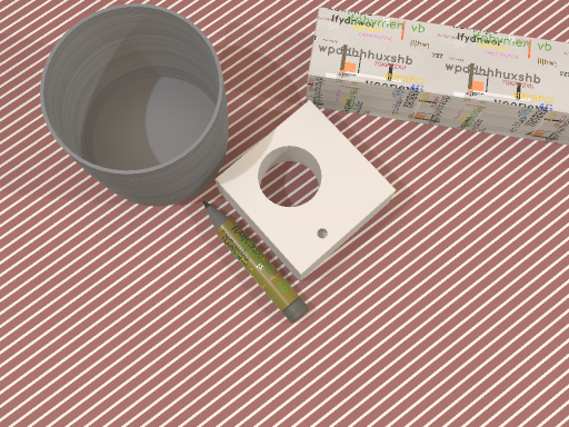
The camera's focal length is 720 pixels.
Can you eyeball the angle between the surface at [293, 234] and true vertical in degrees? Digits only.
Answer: 90
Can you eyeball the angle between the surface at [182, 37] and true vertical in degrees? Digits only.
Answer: 1
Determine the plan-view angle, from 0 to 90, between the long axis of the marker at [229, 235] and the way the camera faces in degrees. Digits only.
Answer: 40
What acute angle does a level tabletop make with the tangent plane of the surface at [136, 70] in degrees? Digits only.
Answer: 85
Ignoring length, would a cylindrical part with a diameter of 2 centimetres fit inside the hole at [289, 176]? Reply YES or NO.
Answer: YES.
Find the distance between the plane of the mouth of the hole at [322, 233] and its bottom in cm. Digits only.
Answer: 1
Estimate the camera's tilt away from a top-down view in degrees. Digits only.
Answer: 13
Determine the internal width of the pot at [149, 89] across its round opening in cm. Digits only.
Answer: 12
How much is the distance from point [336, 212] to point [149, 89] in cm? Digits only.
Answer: 19
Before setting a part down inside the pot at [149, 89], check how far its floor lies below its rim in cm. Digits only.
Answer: 10
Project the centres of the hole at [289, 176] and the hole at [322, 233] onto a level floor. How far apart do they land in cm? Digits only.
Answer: 5
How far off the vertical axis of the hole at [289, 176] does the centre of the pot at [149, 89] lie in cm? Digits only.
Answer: 11
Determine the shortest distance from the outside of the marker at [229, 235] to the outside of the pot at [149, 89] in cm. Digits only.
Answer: 1
